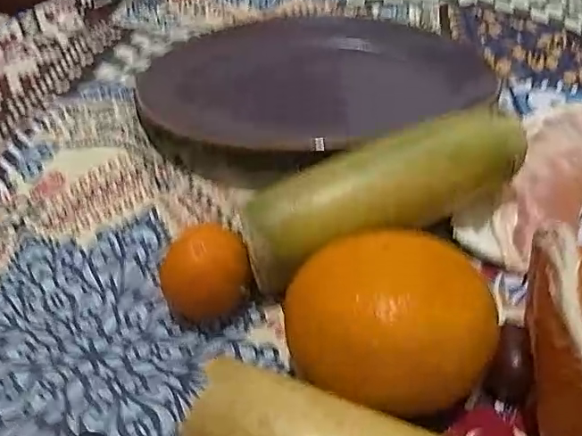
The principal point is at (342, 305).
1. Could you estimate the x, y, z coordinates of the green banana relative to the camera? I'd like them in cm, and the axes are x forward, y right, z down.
(18.6, 1.2, -3.0)
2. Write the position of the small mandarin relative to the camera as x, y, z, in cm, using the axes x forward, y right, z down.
(17.1, -4.6, -0.4)
